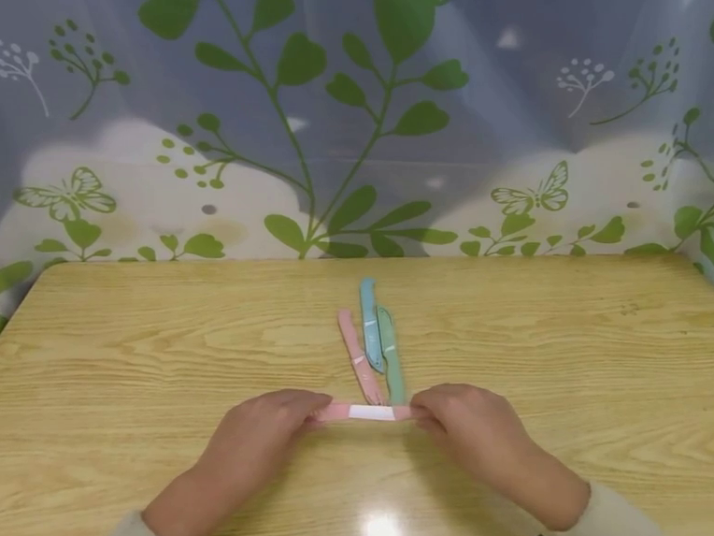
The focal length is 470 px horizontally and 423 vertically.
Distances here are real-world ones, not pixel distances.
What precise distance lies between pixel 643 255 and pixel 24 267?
923mm

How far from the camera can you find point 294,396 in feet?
1.444

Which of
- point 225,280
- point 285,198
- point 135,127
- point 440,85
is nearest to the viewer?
point 440,85

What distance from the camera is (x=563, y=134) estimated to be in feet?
1.821

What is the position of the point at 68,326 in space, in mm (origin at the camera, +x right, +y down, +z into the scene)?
(-365, 82, 628)

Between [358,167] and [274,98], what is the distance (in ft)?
0.447

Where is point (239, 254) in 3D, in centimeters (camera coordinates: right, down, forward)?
(-17.5, -2.2, 71.7)

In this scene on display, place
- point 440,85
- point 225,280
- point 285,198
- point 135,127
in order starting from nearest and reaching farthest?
point 440,85 < point 135,127 < point 285,198 < point 225,280

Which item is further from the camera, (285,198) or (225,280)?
(225,280)

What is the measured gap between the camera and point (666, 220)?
679 mm

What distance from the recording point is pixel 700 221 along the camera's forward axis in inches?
26.49

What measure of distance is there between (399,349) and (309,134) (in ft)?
1.022

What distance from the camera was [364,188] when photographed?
61.4 centimetres

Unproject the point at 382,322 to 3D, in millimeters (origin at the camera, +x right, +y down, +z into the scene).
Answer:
(34, 80, 626)

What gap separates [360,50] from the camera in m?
0.454

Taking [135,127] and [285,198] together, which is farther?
[285,198]

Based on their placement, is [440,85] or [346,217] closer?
[440,85]

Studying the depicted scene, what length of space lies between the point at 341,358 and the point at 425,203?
254 mm

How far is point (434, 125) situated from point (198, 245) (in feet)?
1.249

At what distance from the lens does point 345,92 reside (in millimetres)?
498

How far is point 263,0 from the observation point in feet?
1.392

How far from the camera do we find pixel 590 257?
0.747 metres

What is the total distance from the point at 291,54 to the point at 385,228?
294 millimetres
